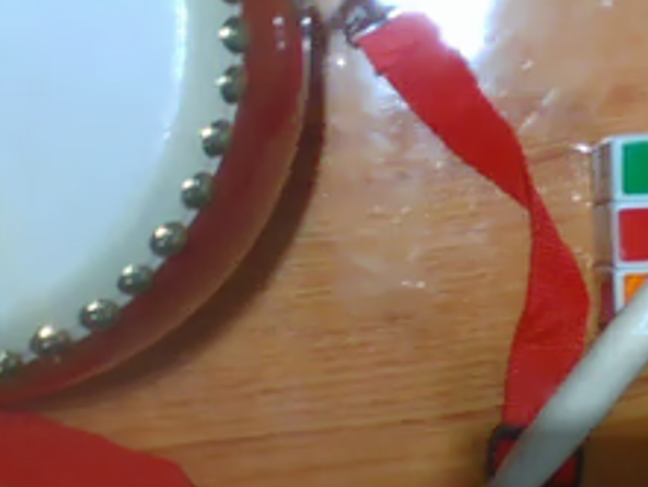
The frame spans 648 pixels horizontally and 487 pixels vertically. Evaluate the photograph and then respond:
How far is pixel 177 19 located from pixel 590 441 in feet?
0.648

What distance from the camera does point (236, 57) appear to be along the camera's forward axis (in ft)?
1.040

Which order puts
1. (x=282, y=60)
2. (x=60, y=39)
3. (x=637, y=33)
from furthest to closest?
(x=637, y=33) > (x=282, y=60) > (x=60, y=39)

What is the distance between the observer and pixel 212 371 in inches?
16.83

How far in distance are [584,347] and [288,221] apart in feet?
0.333

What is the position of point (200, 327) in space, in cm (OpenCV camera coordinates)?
(-4.0, 2.7, 42.8)

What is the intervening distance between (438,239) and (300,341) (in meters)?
0.055

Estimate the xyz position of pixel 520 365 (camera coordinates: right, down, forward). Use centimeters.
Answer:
(6.2, 3.8, 41.6)

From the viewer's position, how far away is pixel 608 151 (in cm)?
36.8

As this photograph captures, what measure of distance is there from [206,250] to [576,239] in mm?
131

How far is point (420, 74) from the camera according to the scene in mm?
415

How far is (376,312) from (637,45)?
117 mm

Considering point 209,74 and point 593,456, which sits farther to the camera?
point 593,456

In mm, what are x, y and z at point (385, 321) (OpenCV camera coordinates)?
(20, 25, 423)

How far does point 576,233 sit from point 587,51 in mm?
57

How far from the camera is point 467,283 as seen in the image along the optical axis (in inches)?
16.53

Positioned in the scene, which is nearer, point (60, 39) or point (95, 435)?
point (60, 39)

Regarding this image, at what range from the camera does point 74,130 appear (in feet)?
1.026

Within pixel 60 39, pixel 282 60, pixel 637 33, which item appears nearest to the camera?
pixel 60 39

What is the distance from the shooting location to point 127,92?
1.023 feet

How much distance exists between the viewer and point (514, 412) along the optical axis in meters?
0.417

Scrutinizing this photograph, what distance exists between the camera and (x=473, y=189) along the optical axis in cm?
41.8
